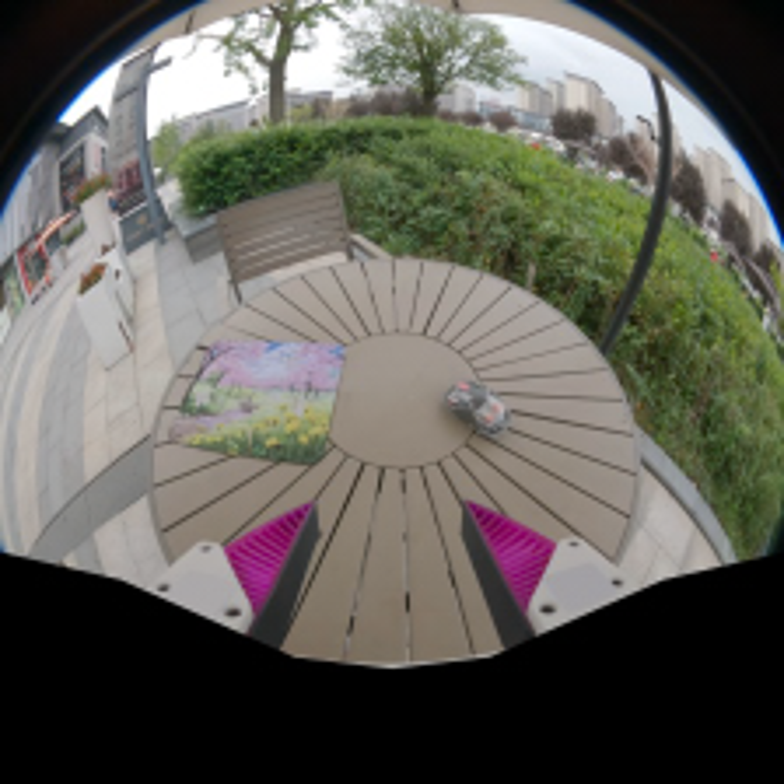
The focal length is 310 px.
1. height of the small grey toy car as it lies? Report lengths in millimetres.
approximately 29mm
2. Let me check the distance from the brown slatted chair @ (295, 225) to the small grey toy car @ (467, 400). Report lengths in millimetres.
approximately 973mm
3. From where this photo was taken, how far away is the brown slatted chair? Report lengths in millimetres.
approximately 990mm
